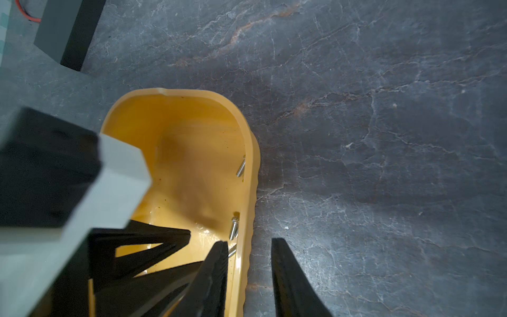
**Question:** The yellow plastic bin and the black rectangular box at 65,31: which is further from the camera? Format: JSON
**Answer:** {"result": "black rectangular box"}

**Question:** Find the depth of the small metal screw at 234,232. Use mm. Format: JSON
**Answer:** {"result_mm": 192}

